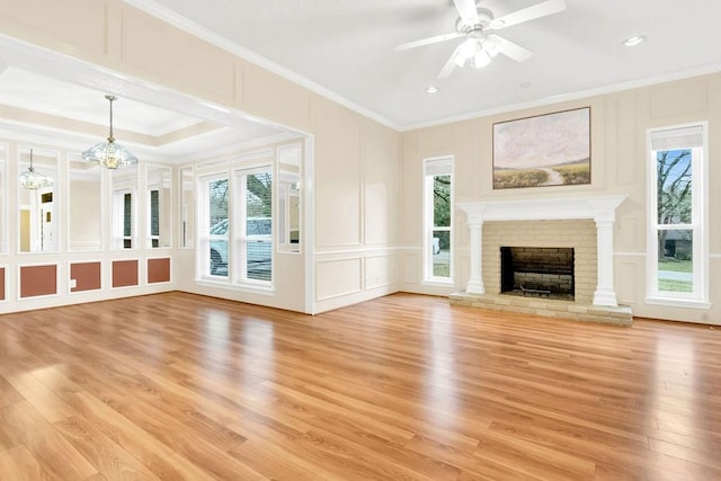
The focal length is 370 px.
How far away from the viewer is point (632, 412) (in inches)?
89.4

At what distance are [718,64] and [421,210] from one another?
4.09m

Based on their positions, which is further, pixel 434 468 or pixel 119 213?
pixel 119 213

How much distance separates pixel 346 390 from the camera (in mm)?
2633

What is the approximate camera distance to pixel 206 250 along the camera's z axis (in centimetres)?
691

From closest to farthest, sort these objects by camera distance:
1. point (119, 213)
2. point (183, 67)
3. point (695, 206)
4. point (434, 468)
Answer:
point (434, 468), point (183, 67), point (695, 206), point (119, 213)

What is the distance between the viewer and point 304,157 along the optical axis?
5031 mm

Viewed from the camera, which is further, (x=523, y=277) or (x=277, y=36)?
(x=523, y=277)

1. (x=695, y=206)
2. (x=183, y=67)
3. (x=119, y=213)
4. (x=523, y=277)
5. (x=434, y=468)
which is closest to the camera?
(x=434, y=468)

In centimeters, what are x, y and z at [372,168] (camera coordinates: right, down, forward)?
(20, -120, 612)

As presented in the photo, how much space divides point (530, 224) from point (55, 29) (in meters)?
5.68

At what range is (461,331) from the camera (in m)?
4.17

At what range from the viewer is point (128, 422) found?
7.13ft

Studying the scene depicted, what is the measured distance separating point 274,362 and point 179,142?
181 inches

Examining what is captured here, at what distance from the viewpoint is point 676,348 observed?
3.52m

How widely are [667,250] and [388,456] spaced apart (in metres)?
4.80

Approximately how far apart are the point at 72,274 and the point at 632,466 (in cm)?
725

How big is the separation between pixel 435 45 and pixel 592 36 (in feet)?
4.97

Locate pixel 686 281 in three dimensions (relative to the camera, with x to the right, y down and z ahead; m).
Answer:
(4.04, 0.50, 4.57)

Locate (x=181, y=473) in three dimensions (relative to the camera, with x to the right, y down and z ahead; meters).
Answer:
(-0.83, 1.09, 1.71)

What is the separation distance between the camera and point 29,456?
72.5 inches

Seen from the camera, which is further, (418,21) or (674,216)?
(674,216)

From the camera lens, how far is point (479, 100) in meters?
5.38
